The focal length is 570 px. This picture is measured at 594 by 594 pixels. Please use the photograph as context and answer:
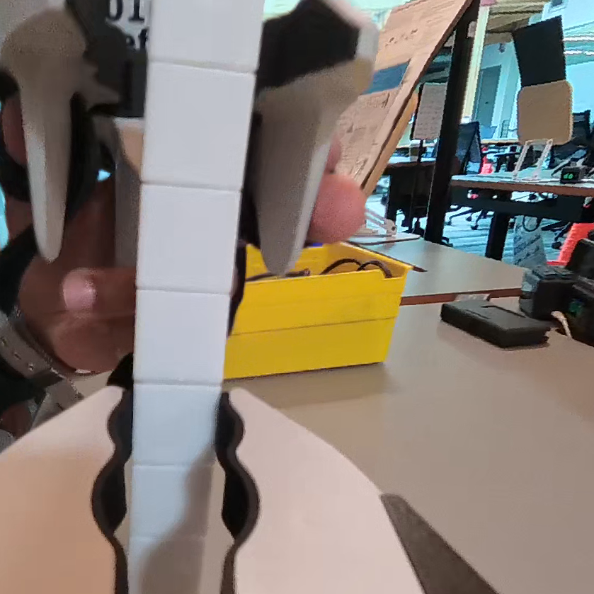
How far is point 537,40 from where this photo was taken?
9.259 feet

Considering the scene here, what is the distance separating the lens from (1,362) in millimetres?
261

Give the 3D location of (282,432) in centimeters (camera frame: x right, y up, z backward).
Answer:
(-0.3, -2.7, -11.1)

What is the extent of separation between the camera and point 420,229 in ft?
16.854

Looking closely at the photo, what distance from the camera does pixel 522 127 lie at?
9.972 feet

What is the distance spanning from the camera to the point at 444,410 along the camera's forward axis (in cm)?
53.5

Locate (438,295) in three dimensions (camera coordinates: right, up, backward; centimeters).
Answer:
(19.8, -1.1, -92.3)

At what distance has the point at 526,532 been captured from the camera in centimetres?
36.4

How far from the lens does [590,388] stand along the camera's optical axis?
1.969ft

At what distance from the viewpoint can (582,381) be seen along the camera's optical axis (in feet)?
2.008

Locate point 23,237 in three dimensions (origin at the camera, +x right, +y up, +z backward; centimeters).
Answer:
(-11.0, 2.4, -22.2)

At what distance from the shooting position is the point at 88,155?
0.558 feet
